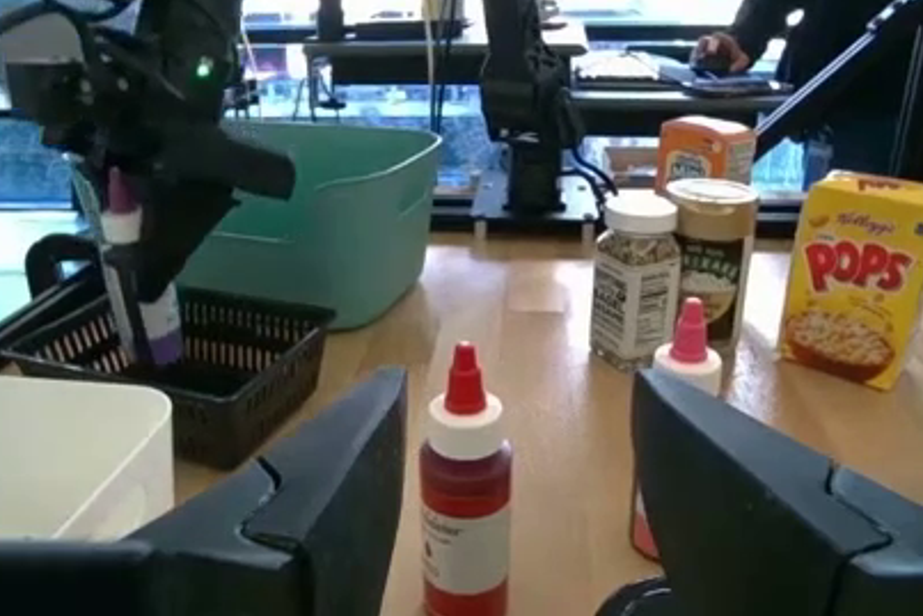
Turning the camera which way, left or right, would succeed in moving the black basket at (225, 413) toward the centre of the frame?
left
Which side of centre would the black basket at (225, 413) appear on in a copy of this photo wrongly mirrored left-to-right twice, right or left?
left
